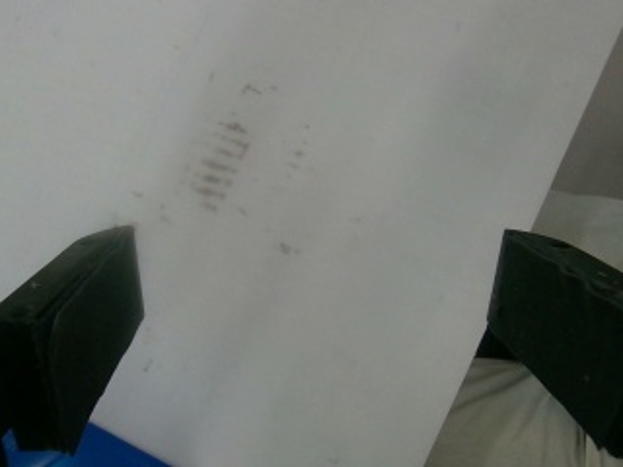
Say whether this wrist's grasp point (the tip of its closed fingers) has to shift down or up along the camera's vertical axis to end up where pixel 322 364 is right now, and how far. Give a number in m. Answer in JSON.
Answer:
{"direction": "down", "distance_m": 0.093}

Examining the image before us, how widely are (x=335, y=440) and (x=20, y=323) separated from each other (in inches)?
12.06

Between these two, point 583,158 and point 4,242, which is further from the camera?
point 583,158

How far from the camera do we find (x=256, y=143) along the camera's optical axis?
332 mm

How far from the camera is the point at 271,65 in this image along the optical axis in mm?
336

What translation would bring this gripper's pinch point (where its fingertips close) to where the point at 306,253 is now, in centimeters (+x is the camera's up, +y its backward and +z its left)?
(-0.8, -21.5, 0.4)

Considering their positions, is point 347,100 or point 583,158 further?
point 583,158

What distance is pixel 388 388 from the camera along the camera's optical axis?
1.066 feet

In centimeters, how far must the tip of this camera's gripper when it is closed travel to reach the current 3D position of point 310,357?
22.8

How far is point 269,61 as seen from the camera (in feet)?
1.103

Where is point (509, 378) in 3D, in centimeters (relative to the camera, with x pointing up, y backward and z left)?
(-16.6, -50.2, -22.4)

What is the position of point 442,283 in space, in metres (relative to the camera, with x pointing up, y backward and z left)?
(-0.038, -0.330, -0.099)

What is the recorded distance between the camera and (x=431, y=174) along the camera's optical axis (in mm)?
335

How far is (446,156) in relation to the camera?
336mm

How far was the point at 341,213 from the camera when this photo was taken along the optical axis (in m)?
0.331

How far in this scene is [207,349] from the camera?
1.058ft

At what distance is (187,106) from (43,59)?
131 mm

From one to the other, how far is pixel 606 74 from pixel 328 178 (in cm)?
107.8

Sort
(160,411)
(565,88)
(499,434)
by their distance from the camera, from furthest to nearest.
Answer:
(499,434), (565,88), (160,411)

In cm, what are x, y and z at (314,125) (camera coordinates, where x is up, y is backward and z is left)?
(8.5, -33.4, -0.2)

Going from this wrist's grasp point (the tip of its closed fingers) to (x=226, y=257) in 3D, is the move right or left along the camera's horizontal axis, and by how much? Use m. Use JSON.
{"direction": "left", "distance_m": 0.066}

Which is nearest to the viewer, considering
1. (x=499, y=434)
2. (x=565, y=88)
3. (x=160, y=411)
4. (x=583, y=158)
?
(x=160, y=411)

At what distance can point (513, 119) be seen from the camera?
338 millimetres

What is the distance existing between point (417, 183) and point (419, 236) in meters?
0.041

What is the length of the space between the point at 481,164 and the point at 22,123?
371 mm

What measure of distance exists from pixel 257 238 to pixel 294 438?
6.13 inches
